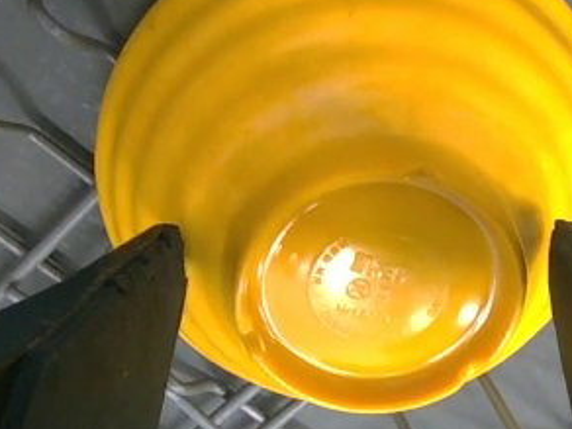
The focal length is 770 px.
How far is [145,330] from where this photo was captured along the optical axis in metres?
0.130

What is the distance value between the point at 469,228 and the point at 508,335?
26 mm

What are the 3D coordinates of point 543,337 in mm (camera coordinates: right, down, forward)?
(76, 36, 223)

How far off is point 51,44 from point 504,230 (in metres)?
0.113

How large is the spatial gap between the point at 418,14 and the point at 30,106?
99 mm

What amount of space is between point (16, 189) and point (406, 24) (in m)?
0.112

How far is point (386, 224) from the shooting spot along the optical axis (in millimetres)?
138

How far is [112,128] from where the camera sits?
0.557 ft

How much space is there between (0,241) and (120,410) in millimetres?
103

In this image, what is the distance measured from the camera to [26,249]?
20.8 centimetres

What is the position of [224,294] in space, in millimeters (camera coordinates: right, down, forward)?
(-11, 15, 150)

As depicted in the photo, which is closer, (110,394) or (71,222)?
(110,394)

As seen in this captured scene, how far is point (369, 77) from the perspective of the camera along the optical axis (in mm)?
138

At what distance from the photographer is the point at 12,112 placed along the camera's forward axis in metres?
0.190

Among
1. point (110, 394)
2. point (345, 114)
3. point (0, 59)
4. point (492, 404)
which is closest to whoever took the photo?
point (110, 394)

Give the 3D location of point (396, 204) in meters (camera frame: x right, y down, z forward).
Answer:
(0.020, -0.002, 0.136)

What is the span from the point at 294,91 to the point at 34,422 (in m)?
0.074

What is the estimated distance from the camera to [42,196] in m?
0.201

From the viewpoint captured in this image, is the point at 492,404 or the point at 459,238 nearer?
the point at 459,238

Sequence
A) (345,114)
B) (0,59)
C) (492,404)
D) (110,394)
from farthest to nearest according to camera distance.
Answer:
(492,404) → (0,59) → (345,114) → (110,394)

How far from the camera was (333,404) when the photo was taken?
15.7 cm

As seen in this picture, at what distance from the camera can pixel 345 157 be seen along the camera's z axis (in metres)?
0.135
